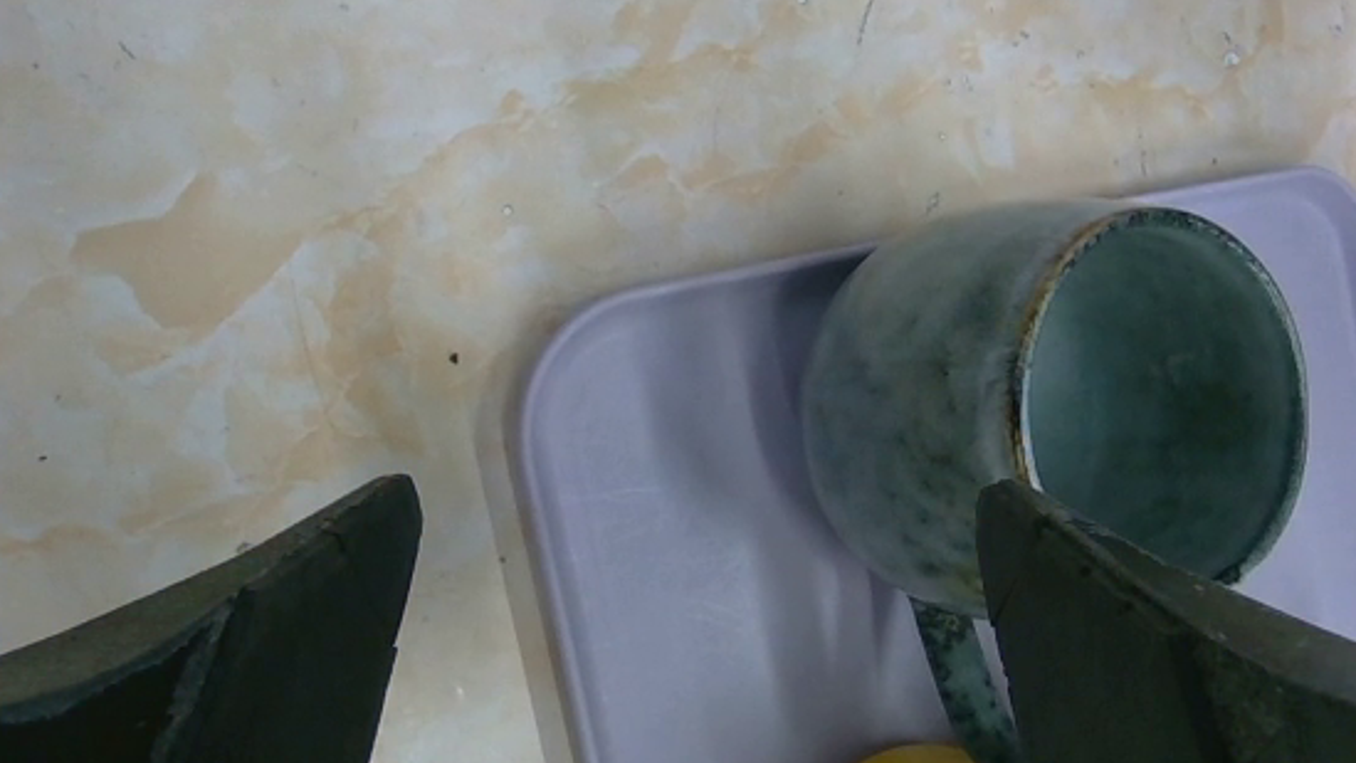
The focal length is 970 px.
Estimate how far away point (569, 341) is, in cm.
22.4
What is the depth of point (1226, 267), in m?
0.20
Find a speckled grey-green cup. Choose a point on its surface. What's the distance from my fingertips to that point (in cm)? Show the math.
Where the fingertips would meet: at (697, 506), depth ≈ 14.9 cm
Speckled grey-green cup: at (1092, 349), depth ≈ 24.3 cm
Ahead = object depth - fingertip depth = 24.3 - 14.9 = 9.4 cm
Right of the fingertips ≈ 10.0 cm
Down from the fingertips ≈ -2.7 cm
Total distance = √(ahead² + right² + down²) = √(9.4² + 10.0² + (-2.7)²) = 14.0 cm
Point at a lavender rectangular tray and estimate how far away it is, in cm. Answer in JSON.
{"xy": [737, 662], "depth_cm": 24.2}
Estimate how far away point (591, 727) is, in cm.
22.6
